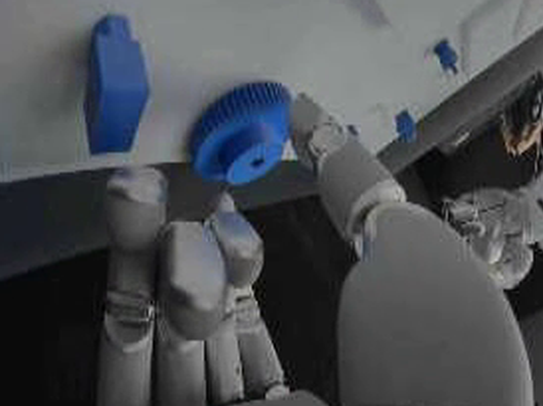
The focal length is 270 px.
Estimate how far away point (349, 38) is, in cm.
11.7
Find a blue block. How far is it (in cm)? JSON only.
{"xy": [115, 86], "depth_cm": 4.9}
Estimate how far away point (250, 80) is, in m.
0.11
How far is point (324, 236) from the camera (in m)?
0.92
